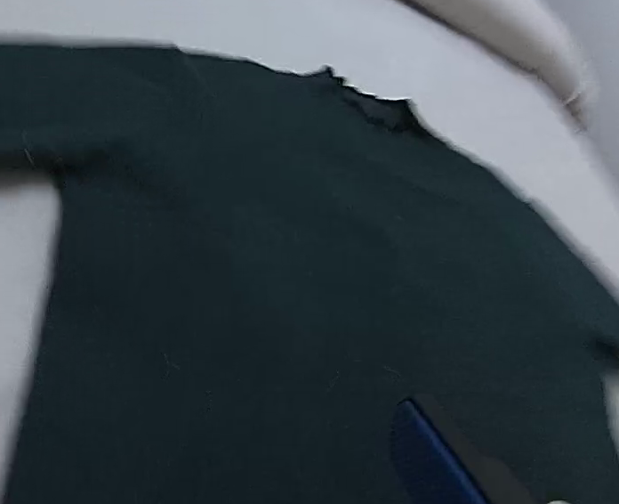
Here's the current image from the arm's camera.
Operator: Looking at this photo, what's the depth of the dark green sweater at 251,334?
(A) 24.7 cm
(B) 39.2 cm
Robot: (A)
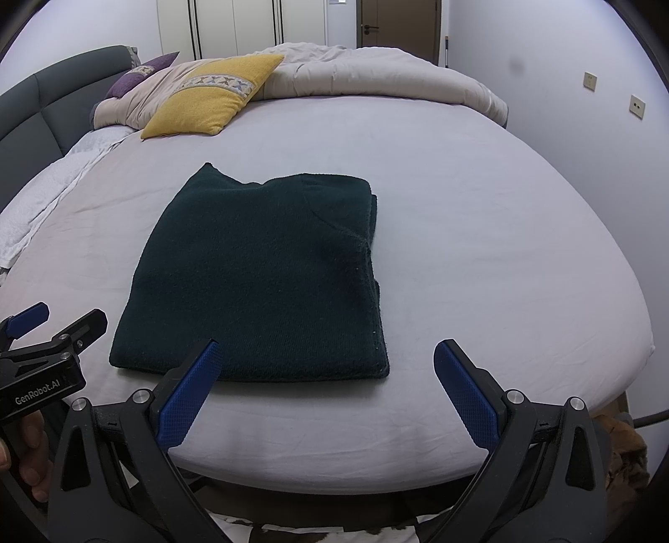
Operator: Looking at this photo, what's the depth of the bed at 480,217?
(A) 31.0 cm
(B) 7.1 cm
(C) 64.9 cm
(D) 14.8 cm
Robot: (A)
